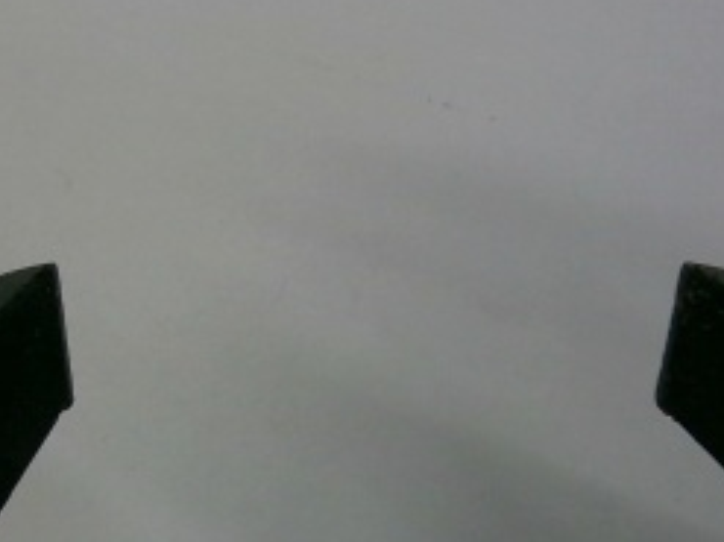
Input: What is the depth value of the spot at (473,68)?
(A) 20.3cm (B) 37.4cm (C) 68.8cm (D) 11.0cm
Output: A
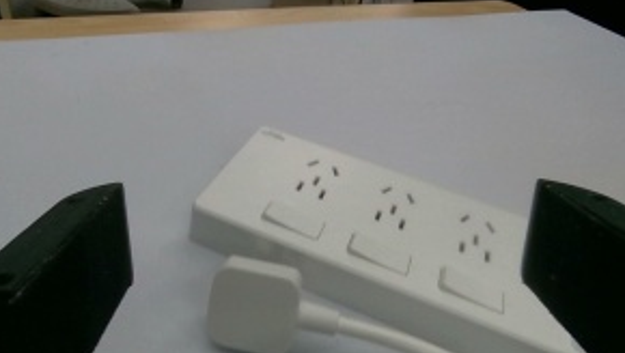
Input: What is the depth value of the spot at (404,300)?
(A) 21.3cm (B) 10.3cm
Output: A
